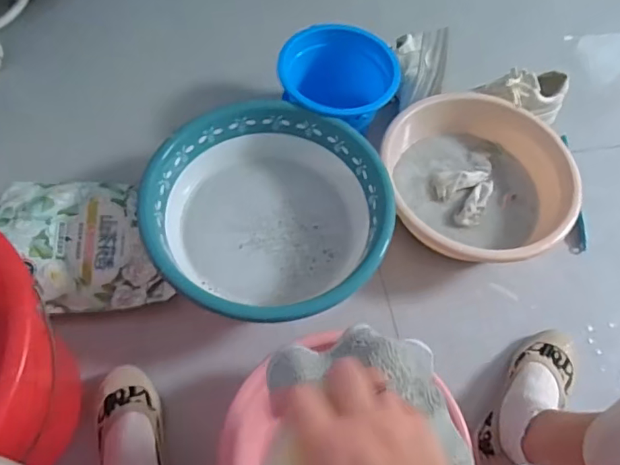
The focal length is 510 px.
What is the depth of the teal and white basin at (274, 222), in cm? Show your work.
Endpoints: (138, 210), (395, 210)
Physical size ≈ 39.9 cm
Size in the image = 395 - 138 = 257 px
Depth = focal length · physical size / size in the image = 510 · 39.9 / 257 = 79.2 cm
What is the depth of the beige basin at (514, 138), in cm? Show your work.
Endpoints: (388, 173), (580, 173)
Physical size ≈ 32.8 cm
Size in the image = 580 - 388 = 192 px
Depth = focal length · physical size / size in the image = 510 · 32.8 / 192 = 87.1 cm
